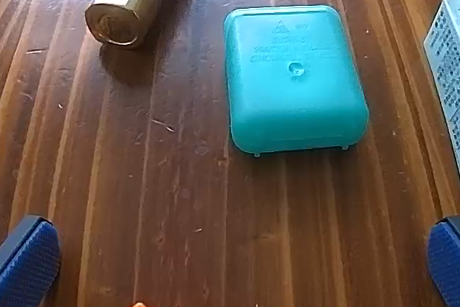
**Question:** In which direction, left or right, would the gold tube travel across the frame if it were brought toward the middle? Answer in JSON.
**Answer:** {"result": "right"}

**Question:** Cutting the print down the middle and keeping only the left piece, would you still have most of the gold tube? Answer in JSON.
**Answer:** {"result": "yes"}

